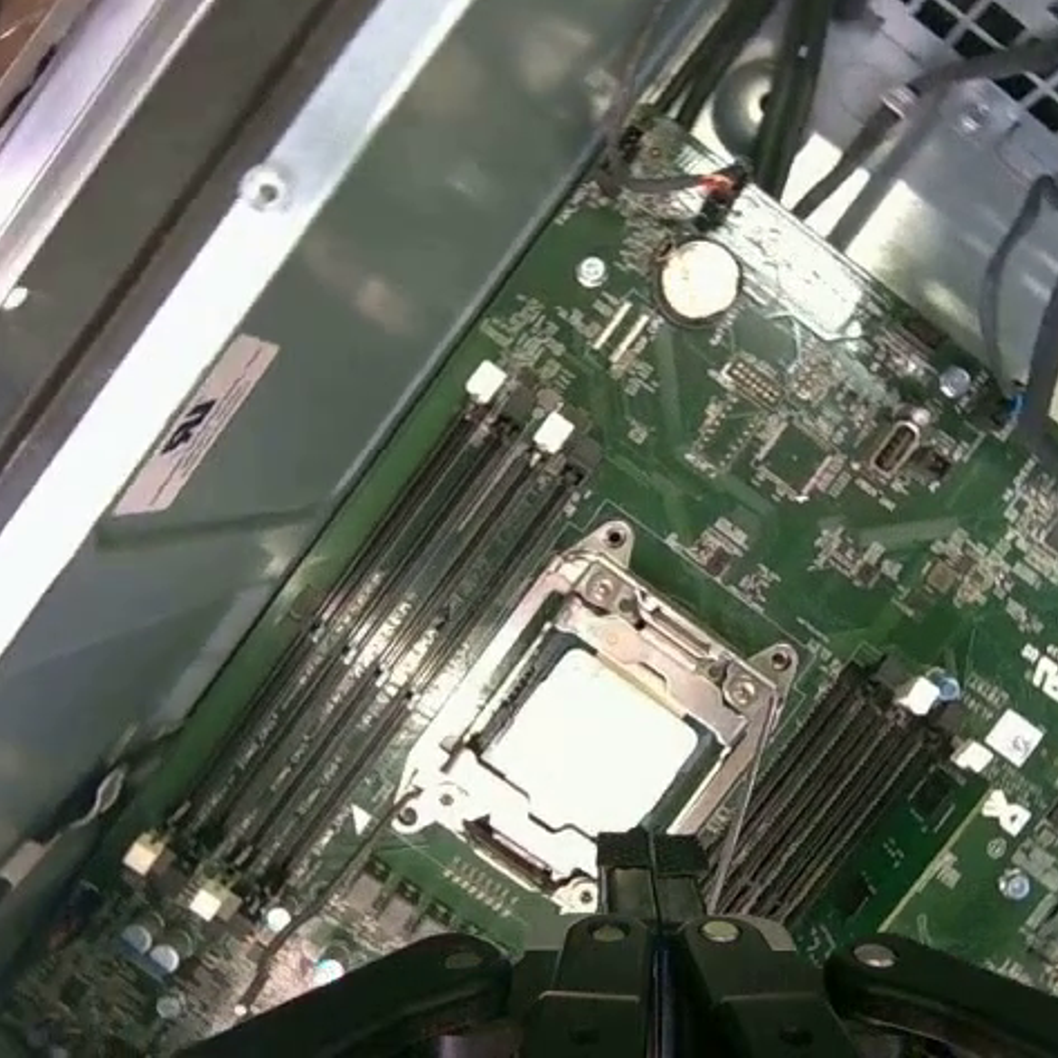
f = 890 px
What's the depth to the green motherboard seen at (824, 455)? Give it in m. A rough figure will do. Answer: Maybe 0.24 meters.
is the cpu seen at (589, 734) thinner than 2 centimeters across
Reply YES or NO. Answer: NO.
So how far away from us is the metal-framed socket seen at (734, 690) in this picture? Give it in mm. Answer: About 236 millimeters from the camera.
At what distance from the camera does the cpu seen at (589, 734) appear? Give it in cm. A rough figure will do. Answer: 23 centimeters.
